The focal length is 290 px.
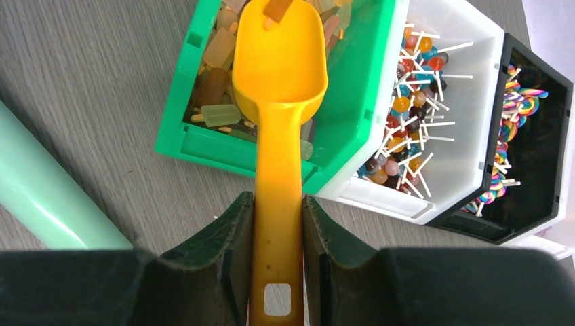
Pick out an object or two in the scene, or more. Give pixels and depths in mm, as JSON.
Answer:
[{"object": "orange scoop", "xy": [279, 61], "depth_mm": 170}, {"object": "green bin", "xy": [203, 151], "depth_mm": 178}]

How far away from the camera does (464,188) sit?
0.235m

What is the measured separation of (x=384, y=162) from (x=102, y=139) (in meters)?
0.220

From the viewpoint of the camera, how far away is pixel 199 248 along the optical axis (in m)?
0.079

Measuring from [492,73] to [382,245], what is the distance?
17.9 centimetres

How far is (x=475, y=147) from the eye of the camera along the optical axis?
235mm

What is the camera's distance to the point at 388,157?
0.263 meters

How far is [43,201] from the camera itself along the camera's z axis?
6.18 inches

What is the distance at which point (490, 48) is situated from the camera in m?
0.242

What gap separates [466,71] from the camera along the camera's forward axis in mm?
255

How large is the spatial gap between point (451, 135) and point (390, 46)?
0.108m

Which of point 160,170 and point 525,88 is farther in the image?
point 525,88

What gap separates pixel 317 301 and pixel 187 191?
0.530 feet

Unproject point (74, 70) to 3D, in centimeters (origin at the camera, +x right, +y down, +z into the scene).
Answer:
(-13.6, -6.2, 18.9)

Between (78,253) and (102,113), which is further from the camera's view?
(102,113)

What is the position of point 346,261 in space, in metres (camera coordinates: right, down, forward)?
(0.014, 0.022, 0.066)

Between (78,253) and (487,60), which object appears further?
(487,60)

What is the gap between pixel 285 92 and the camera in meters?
0.163
